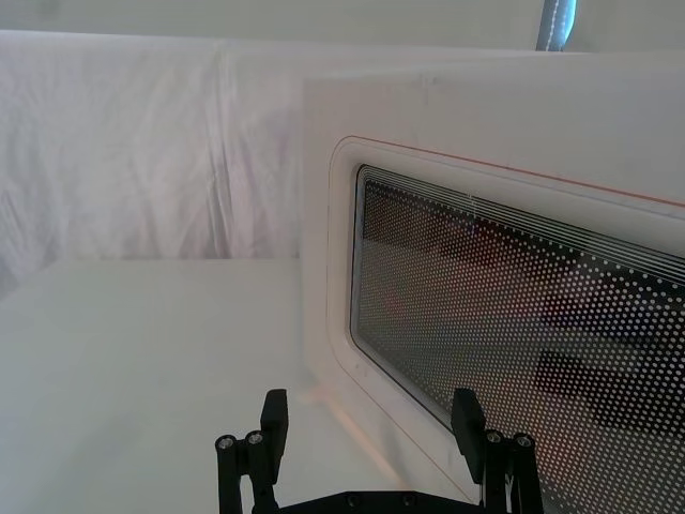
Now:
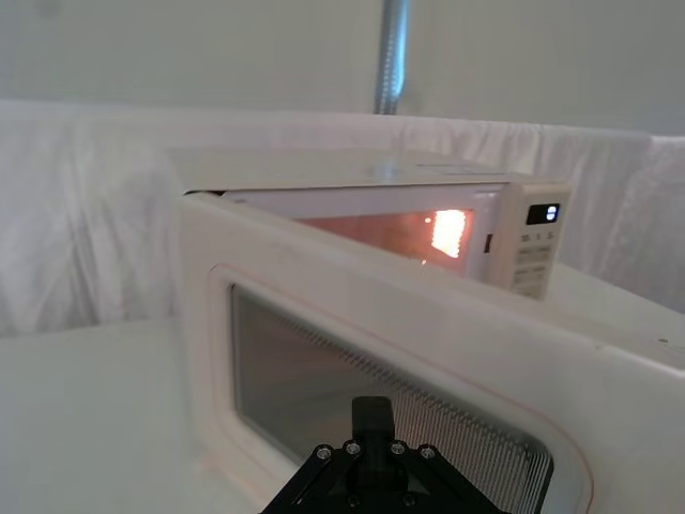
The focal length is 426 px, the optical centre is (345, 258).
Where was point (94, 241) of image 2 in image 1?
[231, 178]
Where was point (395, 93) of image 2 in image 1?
[563, 37]
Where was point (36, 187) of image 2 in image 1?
[186, 121]
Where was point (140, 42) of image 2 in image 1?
out of view
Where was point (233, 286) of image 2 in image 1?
[360, 168]
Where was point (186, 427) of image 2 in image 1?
[298, 358]
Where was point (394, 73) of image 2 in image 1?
[562, 12]
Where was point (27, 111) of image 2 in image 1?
[182, 46]
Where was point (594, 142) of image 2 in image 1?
out of view
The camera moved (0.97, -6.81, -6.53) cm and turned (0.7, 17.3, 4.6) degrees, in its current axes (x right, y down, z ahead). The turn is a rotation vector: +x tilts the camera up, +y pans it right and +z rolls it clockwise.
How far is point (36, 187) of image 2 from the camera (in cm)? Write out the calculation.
Same point in image 1: (186, 121)
Lens distortion: small
With the camera's turn undone = (186, 121) rotated by (-0.7, -17.3, -4.6) degrees = (3, 123)
Parallax in y = 123 - 187 = -64 px
Pixels from centre = 123 - 258 = -135 px
Depth = (focal length * move down - pixels from centre * move ahead) / parallax = (426 * (-6.81) - (-135) * (-6.53)) / (-64) = (-2901.06 - 881.55) / (-64) = -3782.61 / (-64) = 59.1 cm
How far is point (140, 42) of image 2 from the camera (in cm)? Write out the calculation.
Same point in image 1: out of view, so can't triangulate
Depth ≈ 79.1 cm
